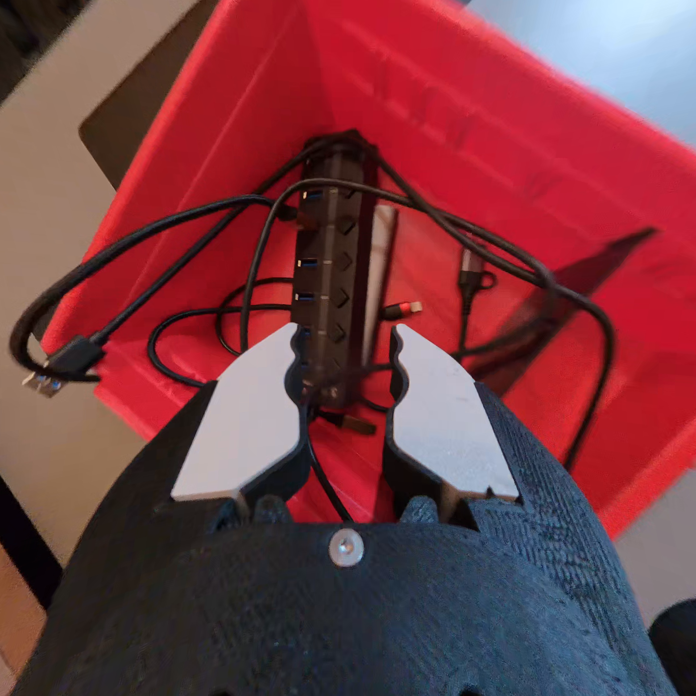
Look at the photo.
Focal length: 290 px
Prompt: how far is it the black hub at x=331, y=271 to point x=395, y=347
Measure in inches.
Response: 3.4 inches

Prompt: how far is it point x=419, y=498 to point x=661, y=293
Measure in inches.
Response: 6.9 inches

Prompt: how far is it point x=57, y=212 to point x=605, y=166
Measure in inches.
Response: 15.0 inches

